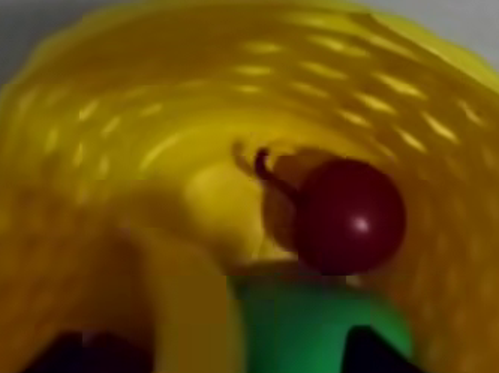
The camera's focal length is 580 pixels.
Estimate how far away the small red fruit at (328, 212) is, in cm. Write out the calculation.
Real size ≈ 5.1 cm
Edge pixels: (323, 273), (333, 155)
Apparent size = √((333 - 323)² + (273 - 155)²) = 118 px
Depth = focal length · real size / apparent size = 580 · 5.1 / 118 = 25.1 cm
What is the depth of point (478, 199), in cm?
19.9
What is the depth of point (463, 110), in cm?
18.2
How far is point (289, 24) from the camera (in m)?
0.181
